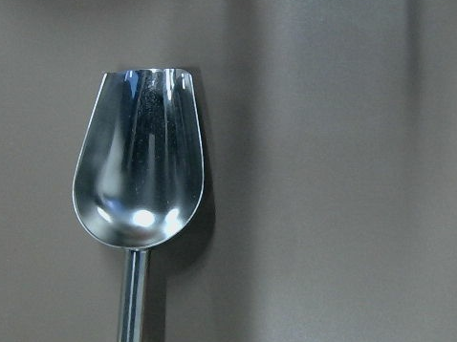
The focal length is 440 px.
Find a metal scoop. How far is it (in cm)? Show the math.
Pixel: (138, 181)
Endpoints: (73, 206), (174, 234)
Size in the image = √((174 − 73)² + (234 − 206)²) = 105 px
Actual size ≈ 7.4 cm
Distance from the camera = focal length × actual size / size in the image = 440 × 7.4 / 105 = 31.0 cm
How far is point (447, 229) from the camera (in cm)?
32.7
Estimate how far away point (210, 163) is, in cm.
34.7
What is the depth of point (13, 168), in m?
0.37
